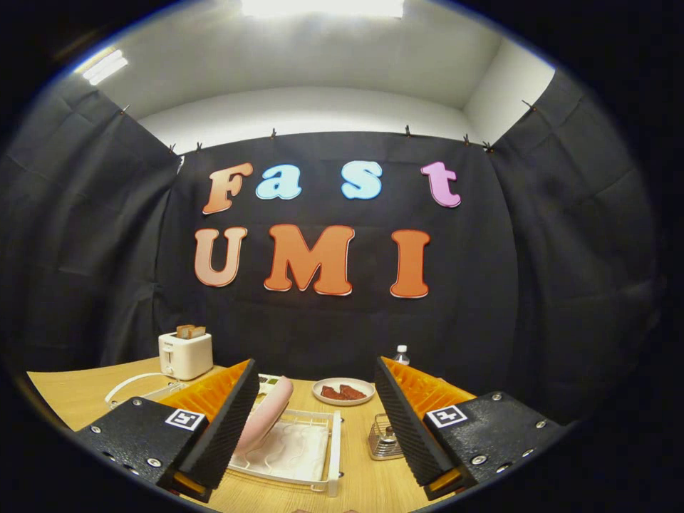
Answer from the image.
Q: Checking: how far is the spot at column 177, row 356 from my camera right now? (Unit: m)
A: 0.493 meters
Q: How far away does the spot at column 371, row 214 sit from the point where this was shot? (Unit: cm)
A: 96.9 centimeters
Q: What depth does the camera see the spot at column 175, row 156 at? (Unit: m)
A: 1.197 meters
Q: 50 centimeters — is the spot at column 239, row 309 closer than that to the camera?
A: no
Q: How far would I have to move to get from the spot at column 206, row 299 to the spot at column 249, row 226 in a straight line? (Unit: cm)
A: 43.5 centimeters
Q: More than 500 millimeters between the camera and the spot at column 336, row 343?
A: yes
